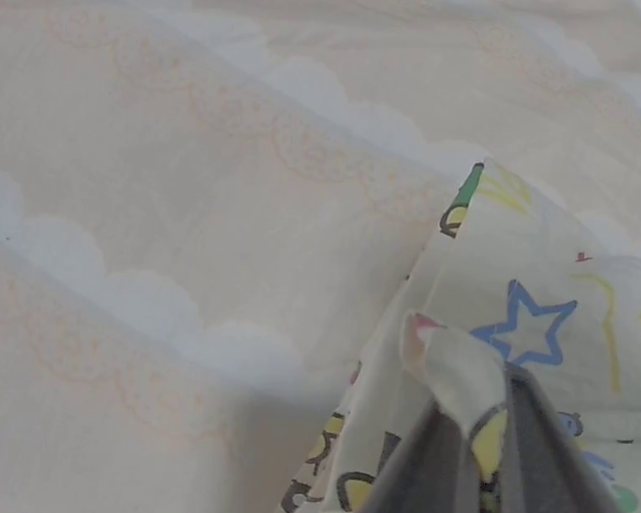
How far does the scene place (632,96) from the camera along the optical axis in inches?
5.73

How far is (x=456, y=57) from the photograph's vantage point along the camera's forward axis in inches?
5.53

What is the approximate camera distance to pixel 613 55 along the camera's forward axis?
5.88 inches

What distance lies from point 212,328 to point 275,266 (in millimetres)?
23

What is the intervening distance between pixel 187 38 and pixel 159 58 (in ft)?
0.04

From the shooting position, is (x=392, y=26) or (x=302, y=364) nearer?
(x=302, y=364)

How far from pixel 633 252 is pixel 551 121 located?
0.06 meters

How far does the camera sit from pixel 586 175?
13.6 centimetres

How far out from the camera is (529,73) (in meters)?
0.14

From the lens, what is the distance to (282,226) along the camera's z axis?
0.13 meters

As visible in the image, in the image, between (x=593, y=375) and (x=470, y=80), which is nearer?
(x=593, y=375)

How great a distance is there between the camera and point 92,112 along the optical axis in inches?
4.92

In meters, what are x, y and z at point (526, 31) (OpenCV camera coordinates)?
(0.081, -0.092, 0.147)

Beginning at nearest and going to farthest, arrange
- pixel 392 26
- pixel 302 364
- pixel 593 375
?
pixel 593 375, pixel 302 364, pixel 392 26

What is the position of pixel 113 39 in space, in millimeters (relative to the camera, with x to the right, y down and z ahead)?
(-70, -63, 129)

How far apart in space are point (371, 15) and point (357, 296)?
98 millimetres

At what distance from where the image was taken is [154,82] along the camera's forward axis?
5.05 inches

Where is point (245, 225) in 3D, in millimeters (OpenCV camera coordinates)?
(-21, -8, 125)

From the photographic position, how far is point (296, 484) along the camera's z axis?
0.11 meters

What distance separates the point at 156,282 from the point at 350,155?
0.213 ft

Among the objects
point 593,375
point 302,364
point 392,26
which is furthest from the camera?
point 392,26

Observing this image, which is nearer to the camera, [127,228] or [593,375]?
[593,375]

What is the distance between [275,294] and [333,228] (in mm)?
24
